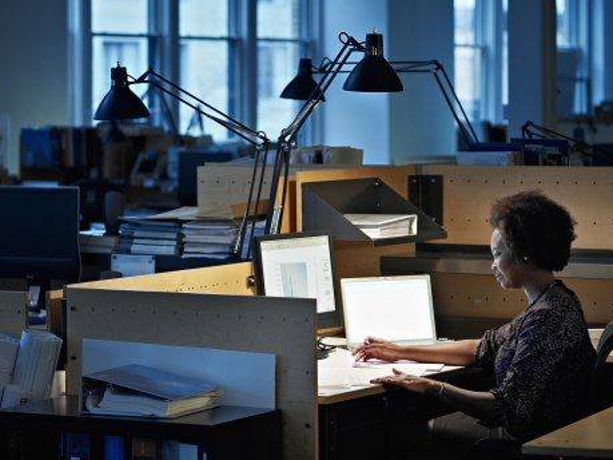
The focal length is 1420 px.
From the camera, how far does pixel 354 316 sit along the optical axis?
4812 mm

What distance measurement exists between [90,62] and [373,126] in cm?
323

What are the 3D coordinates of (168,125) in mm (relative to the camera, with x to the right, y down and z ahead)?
(-1211, -923, 12432)

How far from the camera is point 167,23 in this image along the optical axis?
12809mm

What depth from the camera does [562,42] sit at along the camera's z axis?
59.8ft

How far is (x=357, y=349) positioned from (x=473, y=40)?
12521 millimetres

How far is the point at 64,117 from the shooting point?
11256 mm

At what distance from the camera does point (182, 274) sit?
13.9 ft

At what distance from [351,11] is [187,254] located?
9362 millimetres

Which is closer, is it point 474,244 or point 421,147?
point 474,244

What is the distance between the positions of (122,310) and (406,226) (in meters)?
1.41

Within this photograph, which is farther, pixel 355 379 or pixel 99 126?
pixel 99 126

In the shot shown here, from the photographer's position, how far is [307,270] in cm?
467

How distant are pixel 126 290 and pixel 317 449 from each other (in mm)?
678

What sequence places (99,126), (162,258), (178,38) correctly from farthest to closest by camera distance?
(178,38) > (99,126) > (162,258)

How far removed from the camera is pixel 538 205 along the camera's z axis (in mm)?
4218

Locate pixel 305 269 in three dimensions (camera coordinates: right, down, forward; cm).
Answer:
(0, 13, 466)

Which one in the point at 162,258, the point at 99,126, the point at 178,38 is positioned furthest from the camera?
the point at 178,38

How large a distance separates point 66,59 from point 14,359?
7.67 m

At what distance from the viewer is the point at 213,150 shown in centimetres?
1054

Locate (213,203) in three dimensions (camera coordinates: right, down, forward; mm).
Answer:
(-359, -100, 5424)

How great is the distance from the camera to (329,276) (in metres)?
4.75

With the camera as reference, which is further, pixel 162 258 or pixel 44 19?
pixel 44 19
